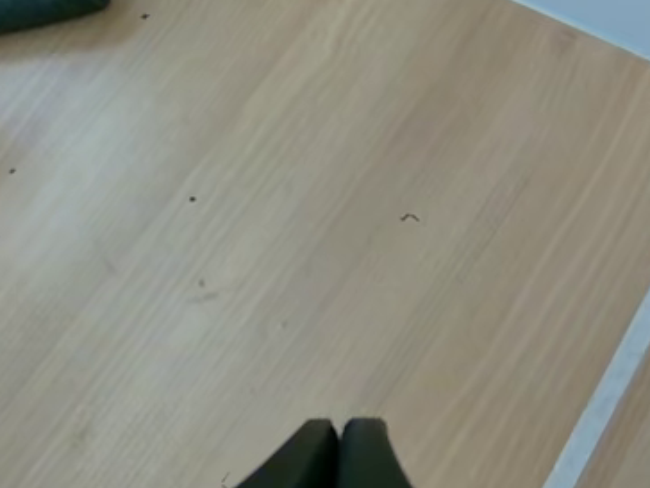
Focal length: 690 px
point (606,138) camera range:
0.354 m.
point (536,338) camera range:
0.324 m.
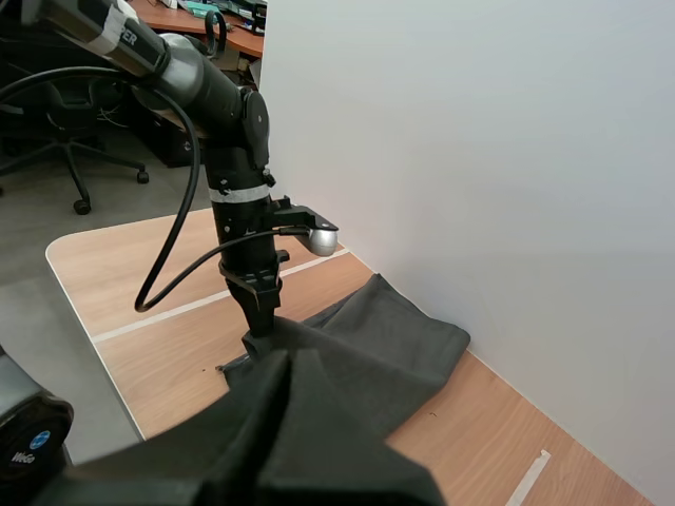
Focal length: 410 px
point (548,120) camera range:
0.472 m.
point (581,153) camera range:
0.458 m.
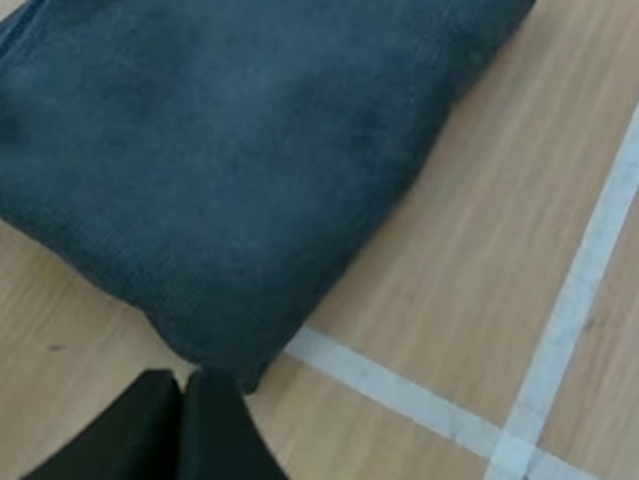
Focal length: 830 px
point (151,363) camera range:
0.305 m.
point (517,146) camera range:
0.333 m.
